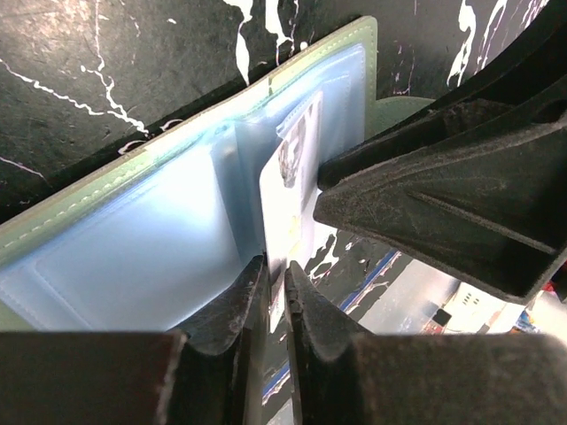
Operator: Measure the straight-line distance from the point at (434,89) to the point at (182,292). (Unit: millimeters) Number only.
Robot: 181
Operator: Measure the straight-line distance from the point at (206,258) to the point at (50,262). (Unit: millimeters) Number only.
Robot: 54
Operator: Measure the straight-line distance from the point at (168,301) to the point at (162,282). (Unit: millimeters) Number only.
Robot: 10
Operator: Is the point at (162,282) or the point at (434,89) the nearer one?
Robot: point at (162,282)
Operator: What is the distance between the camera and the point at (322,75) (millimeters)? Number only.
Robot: 139
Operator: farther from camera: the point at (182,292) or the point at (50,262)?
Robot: point at (182,292)
